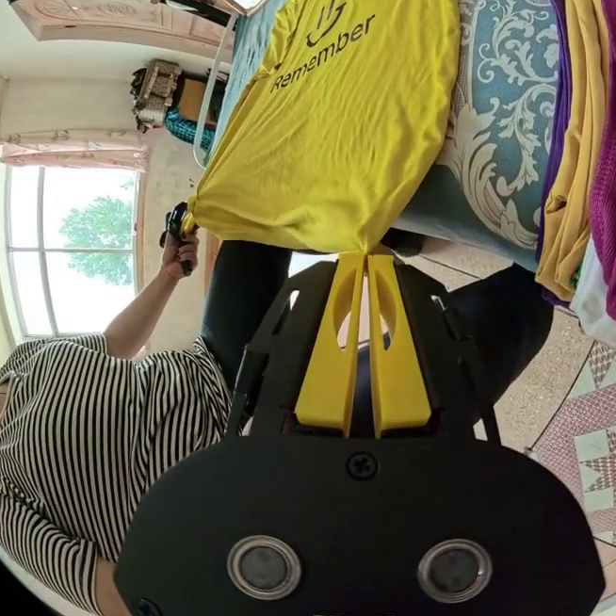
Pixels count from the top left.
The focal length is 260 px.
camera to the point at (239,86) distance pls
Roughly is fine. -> ~87 centimetres
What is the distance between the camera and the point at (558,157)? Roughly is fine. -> ~11 centimetres
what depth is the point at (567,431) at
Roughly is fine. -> ~50 centimetres
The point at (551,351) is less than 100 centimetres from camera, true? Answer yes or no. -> Yes
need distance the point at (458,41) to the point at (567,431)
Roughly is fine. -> ~99 centimetres
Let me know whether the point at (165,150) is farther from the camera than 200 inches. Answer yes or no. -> No
